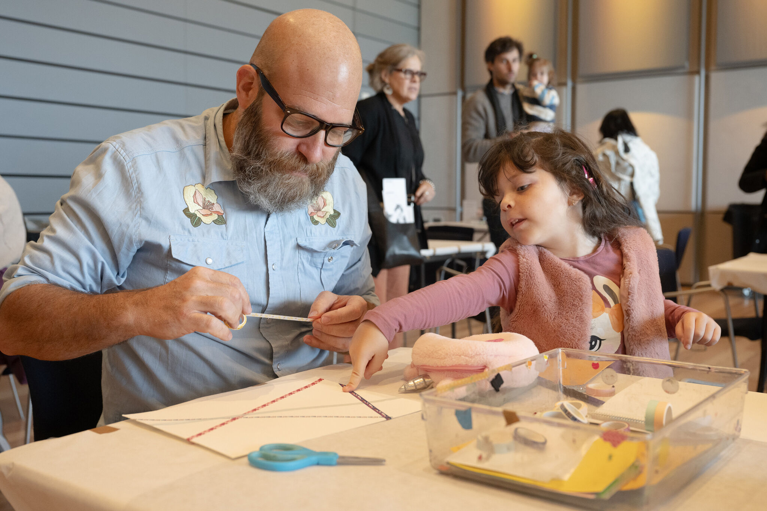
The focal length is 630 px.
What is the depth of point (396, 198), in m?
2.98
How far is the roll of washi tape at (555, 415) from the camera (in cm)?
76.5
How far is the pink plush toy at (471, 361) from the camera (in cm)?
94.5
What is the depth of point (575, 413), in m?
0.78
